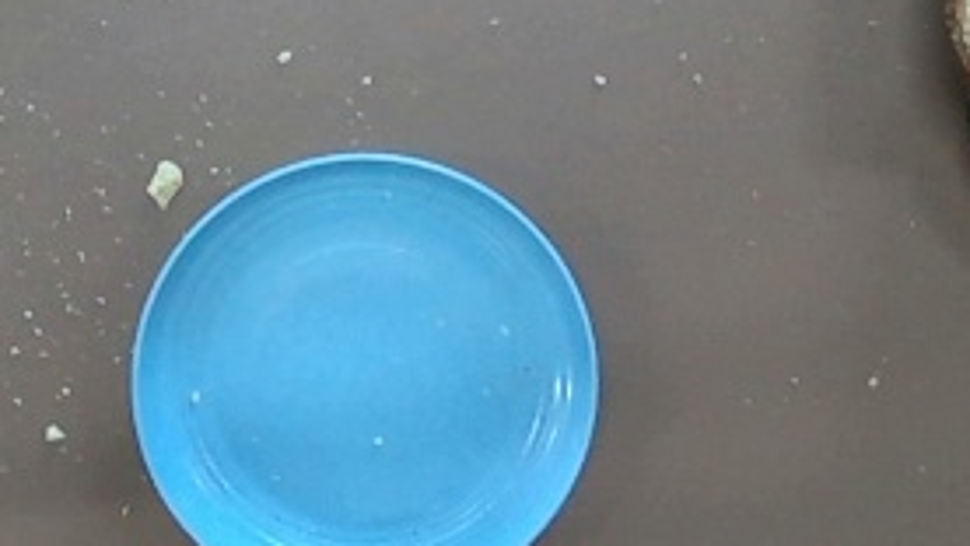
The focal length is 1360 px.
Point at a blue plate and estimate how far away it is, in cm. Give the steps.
Position in the image: (362, 351)
Edges: (134, 383), (597, 383)
Span in pixels = 597 - 134 = 463 px
True span ~ 19.7 cm
Distance = focal length * true span / span in pixels = 1360 * 19.7 / 463 = 57.9 cm
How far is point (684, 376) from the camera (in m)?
0.600
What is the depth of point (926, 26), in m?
0.589
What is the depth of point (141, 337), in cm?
57.2
